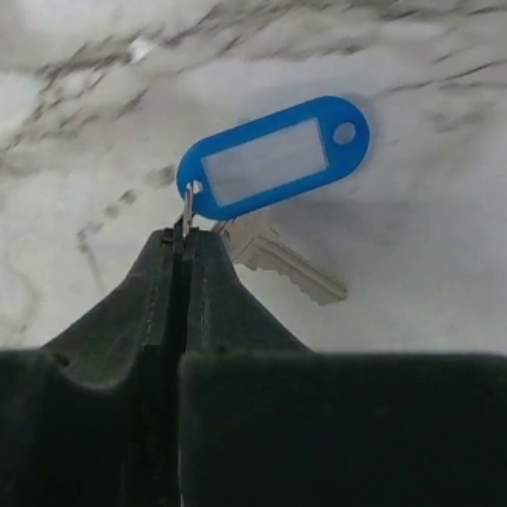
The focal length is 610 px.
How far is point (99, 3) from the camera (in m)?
0.169
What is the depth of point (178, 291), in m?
0.101
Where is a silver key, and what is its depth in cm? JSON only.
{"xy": [254, 244], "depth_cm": 16.9}
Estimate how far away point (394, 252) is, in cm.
16.2
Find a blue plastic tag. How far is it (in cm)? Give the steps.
Pixel: (306, 146)
Endpoints: (179, 192), (367, 125)
Size in the image = sqrt((367 - 179)^2 + (192 - 125)^2) = 200 px
True size: about 5.1 cm
Distance = focal length * true size / size in the image = 610 * 5.1 / 200 = 15.6 cm
